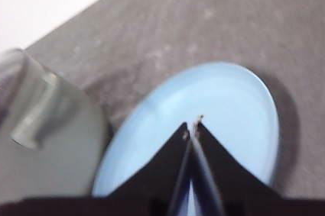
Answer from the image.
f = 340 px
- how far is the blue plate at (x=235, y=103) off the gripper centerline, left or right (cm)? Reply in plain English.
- The left/right displacement of the blue plate at (x=235, y=103) relative to the tool tip is 4.2 centimeters right.
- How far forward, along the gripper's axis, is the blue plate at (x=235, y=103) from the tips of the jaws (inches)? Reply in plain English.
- In the pointing direction, the distance still to close between the jaws and the blue plate at (x=235, y=103) is 7.0 inches.
